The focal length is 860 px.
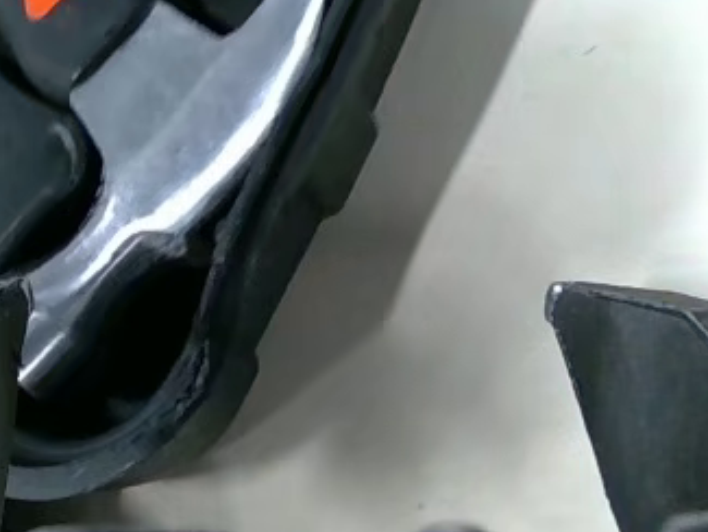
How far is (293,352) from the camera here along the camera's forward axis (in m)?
0.131

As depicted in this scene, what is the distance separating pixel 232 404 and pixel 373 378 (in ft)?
0.068

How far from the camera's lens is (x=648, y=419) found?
0.296ft

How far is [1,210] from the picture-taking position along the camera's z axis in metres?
0.137

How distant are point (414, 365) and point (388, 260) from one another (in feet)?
0.053

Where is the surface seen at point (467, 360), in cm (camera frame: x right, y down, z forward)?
(1.6, 1.3, 12.5)

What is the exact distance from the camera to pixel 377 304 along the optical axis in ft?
0.425

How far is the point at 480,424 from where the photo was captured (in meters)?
0.122

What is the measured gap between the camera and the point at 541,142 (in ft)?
0.428

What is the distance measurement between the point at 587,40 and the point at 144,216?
0.070 meters

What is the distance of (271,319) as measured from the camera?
13.3 centimetres

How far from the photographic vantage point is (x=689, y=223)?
0.403ft

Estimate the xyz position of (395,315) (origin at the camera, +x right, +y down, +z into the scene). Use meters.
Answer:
(0.006, 0.007, 0.128)

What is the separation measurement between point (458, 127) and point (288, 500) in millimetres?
60

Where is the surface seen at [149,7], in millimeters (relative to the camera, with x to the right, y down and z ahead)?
(-33, -42, 138)

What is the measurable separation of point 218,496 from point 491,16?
0.272 feet

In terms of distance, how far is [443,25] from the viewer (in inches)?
5.41

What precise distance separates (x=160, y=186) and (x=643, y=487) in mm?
76
